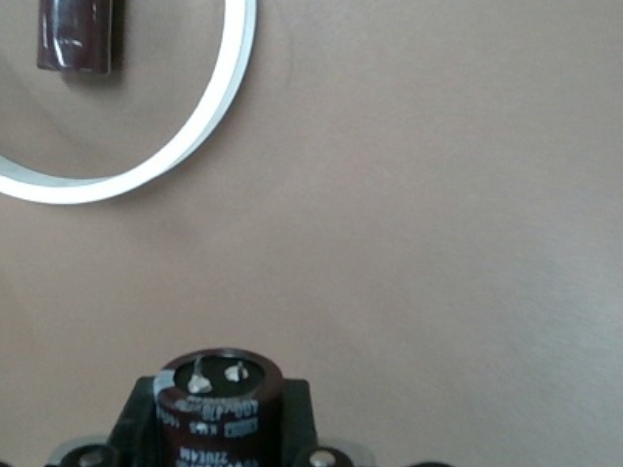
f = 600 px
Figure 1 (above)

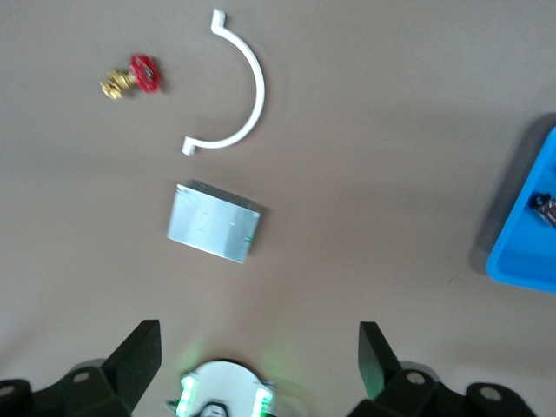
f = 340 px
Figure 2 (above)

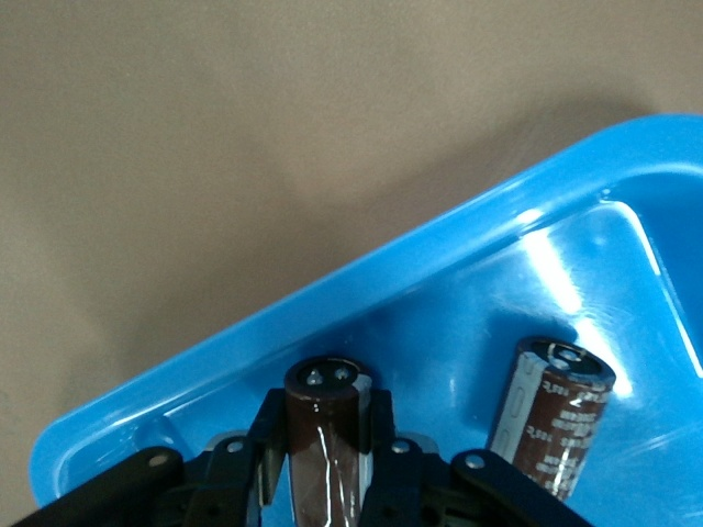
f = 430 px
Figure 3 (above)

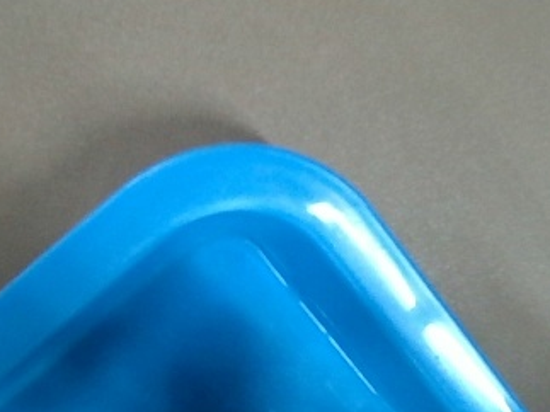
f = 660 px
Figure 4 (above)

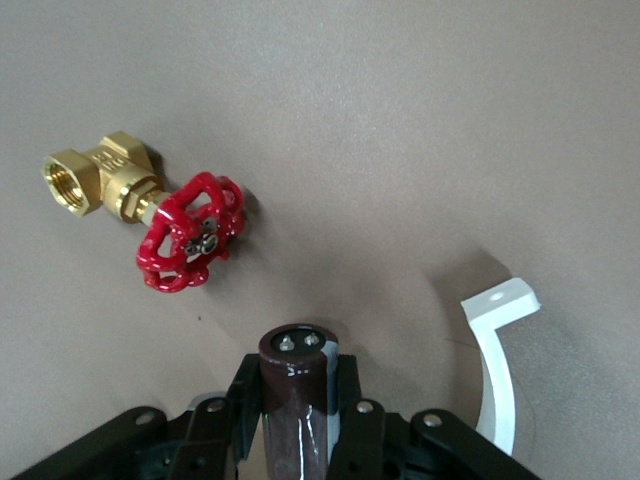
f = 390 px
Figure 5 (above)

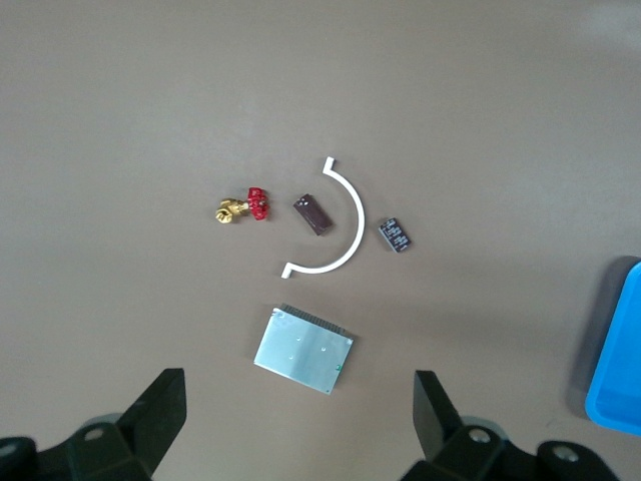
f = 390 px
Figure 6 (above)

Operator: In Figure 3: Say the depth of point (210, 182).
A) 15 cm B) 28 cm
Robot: A
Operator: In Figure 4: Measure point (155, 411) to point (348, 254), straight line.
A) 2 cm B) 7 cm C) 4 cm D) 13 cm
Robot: B
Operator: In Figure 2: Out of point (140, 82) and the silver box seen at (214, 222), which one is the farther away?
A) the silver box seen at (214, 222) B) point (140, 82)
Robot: A
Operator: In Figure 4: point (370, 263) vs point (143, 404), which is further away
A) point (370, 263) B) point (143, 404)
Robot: B
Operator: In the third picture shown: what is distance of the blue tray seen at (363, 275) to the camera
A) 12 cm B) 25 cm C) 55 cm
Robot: A
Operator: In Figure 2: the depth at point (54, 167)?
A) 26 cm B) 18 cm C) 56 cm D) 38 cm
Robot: C
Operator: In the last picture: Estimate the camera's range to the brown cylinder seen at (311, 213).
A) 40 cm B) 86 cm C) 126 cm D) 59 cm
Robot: D
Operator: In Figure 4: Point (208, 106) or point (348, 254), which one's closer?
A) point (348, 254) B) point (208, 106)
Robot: A
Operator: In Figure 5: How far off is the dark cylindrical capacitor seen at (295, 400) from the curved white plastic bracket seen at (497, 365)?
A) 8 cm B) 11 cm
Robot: A
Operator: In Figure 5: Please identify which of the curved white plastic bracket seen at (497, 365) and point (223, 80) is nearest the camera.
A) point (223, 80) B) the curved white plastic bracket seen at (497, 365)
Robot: B
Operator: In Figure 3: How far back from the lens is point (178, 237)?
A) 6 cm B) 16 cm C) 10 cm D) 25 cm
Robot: B
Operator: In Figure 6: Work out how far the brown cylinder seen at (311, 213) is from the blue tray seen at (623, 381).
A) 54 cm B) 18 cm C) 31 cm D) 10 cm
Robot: A
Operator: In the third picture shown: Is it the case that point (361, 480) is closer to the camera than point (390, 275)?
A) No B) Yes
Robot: A
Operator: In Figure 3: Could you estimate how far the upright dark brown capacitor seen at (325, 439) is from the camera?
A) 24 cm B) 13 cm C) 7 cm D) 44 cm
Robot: B
